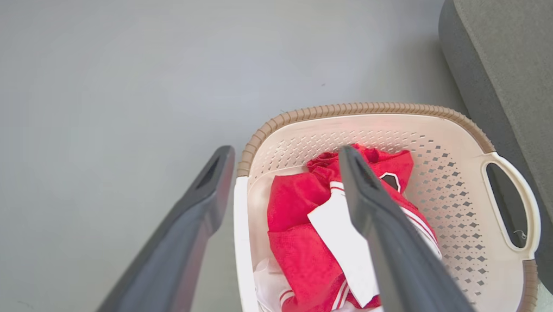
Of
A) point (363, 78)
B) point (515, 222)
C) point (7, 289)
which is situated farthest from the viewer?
point (363, 78)

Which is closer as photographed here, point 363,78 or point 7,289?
point 7,289

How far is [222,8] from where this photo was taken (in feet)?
1.374

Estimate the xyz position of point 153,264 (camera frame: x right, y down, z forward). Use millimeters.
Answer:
(-29, 26, 64)

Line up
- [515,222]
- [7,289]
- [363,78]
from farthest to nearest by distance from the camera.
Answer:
1. [363,78]
2. [515,222]
3. [7,289]

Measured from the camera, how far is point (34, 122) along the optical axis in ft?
0.970

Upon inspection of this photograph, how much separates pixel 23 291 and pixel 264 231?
0.247m

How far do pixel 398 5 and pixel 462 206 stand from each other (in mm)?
472

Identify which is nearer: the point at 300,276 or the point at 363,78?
the point at 300,276

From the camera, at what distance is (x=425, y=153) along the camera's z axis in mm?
324

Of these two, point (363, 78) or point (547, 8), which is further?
point (363, 78)

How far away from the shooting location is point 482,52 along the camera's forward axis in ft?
1.144

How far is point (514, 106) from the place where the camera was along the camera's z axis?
327 mm

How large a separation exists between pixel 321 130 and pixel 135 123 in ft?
0.756

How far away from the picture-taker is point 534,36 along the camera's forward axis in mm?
293

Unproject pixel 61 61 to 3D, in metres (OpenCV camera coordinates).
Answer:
(-0.276, -0.121, 0.323)

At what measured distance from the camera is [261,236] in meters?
0.292

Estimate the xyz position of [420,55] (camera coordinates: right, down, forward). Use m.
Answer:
(0.294, -0.205, 0.524)

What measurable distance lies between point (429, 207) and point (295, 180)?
0.585ft

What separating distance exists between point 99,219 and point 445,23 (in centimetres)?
54.5

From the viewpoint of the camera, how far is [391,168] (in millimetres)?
323

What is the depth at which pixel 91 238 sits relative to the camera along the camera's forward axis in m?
0.284

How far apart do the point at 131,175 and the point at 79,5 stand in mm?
259
